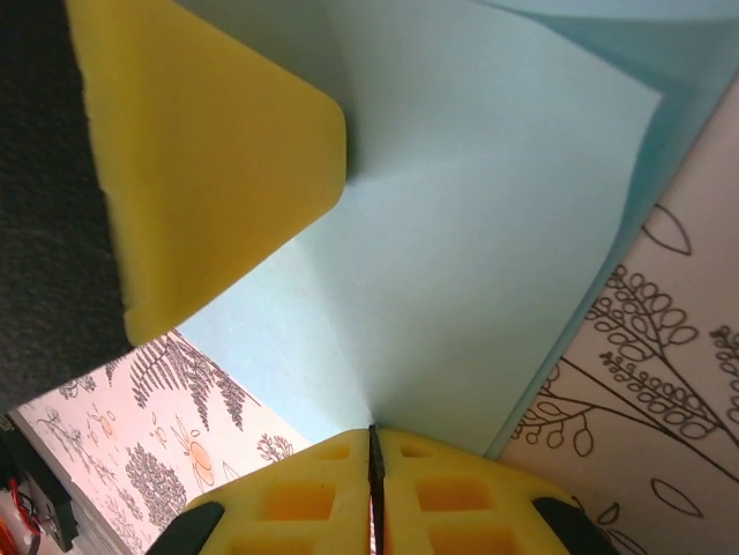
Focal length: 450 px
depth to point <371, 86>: 7 centimeters.
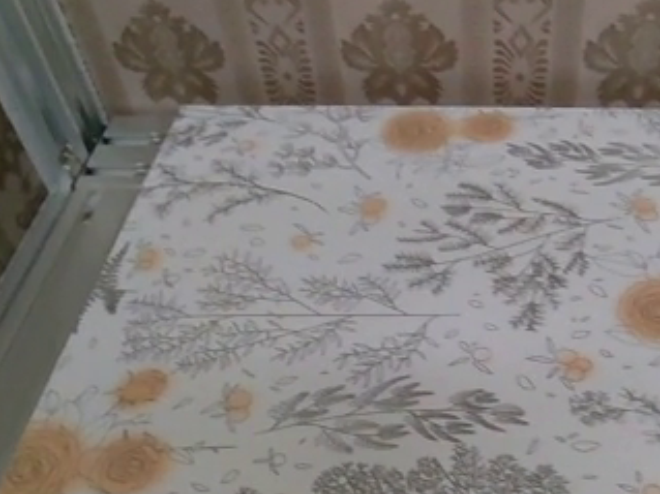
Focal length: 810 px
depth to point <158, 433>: 35 centimeters.
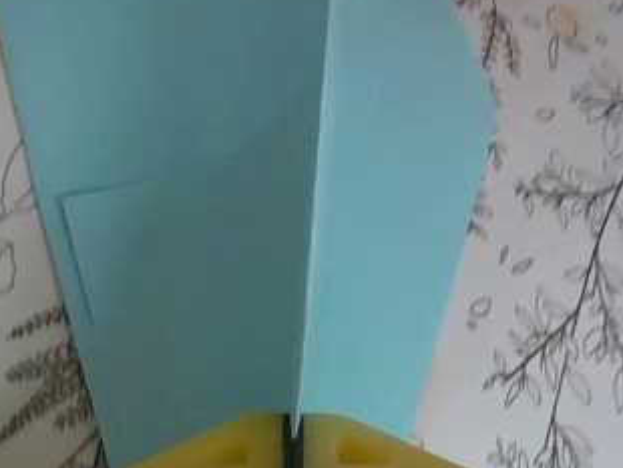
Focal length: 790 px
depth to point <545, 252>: 16 centimeters.
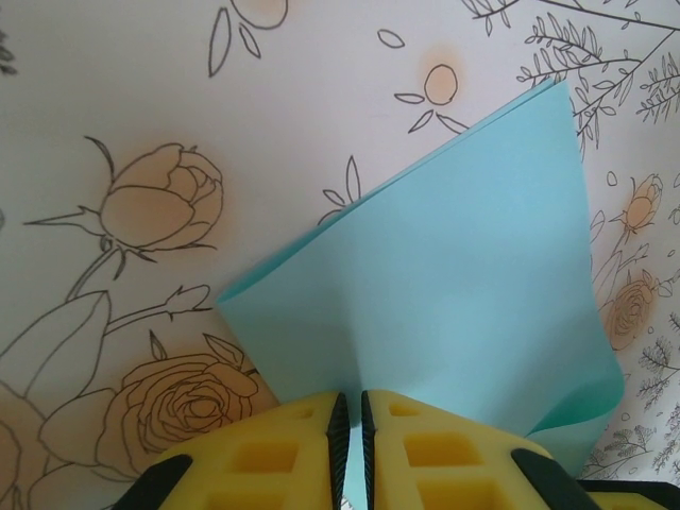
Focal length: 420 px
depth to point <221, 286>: 7 centimeters.
